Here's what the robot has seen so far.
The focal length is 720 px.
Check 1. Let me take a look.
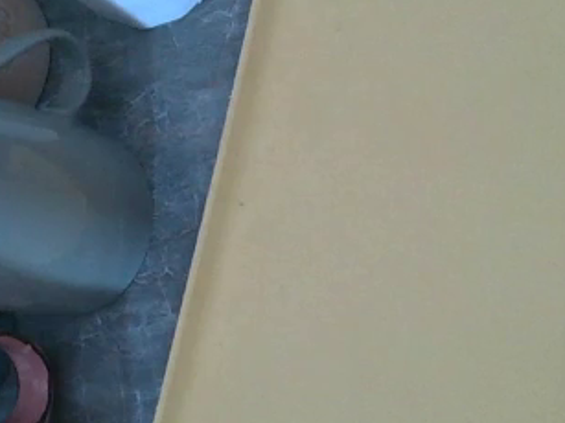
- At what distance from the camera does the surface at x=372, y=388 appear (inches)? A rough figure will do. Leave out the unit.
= 10
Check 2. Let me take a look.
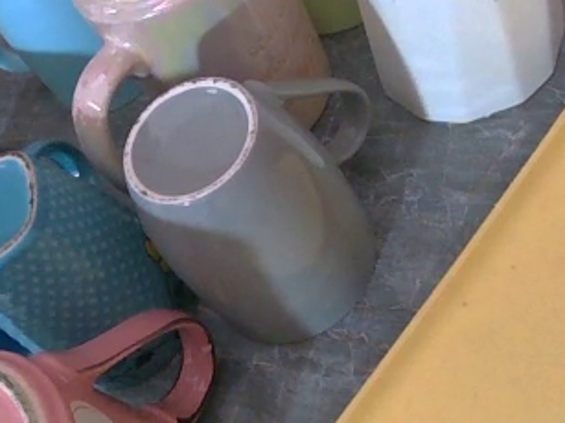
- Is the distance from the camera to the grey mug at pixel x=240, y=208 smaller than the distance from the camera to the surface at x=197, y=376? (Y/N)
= Y
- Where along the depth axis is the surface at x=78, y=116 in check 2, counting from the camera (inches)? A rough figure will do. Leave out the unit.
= 11
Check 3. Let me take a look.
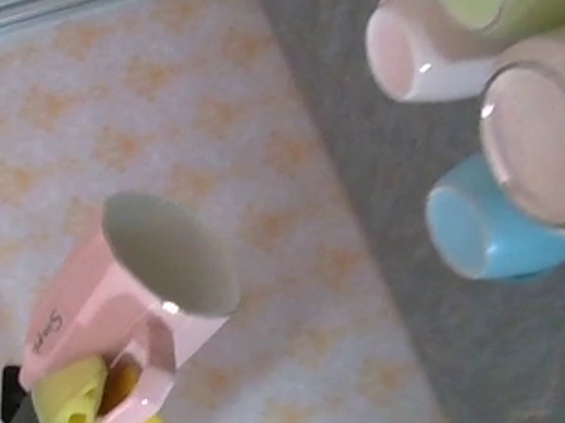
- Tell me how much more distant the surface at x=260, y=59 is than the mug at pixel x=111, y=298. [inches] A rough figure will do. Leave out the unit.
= 22
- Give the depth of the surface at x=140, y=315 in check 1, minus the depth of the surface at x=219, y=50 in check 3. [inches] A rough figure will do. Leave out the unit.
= -23
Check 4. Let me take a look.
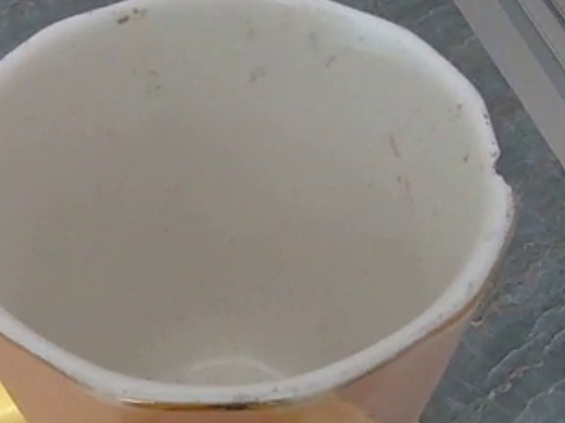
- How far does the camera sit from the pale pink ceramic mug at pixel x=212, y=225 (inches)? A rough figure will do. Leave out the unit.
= 6
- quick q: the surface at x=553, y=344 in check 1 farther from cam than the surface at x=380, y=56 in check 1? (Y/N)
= N
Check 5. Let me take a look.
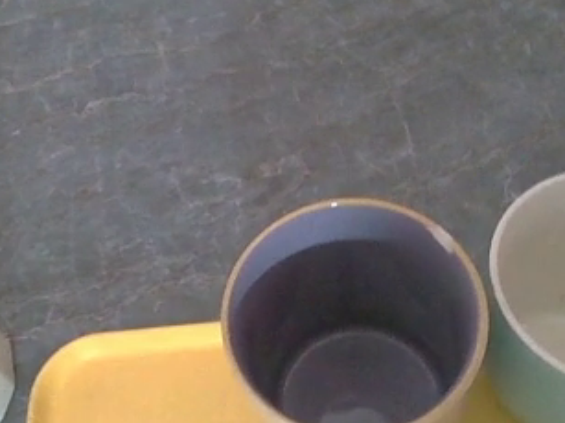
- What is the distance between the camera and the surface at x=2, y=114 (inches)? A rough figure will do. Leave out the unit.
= 19
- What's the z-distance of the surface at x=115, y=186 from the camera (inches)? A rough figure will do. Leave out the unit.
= 17
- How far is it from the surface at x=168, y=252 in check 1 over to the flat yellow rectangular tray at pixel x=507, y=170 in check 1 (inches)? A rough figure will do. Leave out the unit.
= 5
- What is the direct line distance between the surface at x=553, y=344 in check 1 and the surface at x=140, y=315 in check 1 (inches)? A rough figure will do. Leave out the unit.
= 6
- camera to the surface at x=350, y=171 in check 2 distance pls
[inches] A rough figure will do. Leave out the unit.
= 14
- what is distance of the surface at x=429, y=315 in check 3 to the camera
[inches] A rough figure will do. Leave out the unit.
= 28
